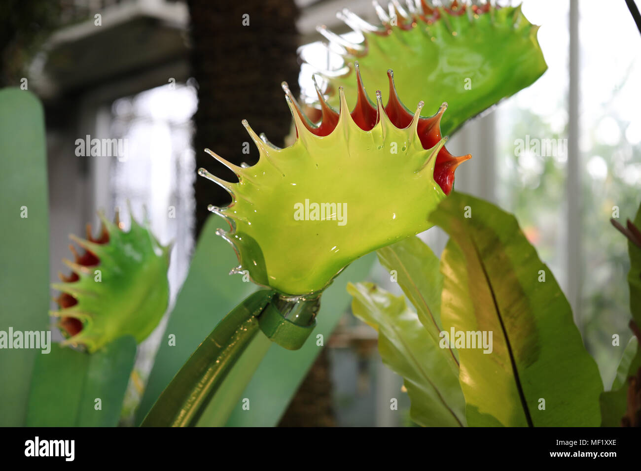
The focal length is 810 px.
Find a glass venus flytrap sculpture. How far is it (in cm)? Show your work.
Location: (303, 240)
Edge pixels: (162, 424), (419, 104)
Size in the image = sqrt((419 - 162)**2 + (424 - 104)**2) = 410 px
Actual size ~ 45.0 cm
Depth = focal length * actual size / size in the image = 810 * 45.0 / 410 = 88.9 cm
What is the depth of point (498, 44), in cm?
109.6
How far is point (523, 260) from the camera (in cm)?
96.4
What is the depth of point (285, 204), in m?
0.88
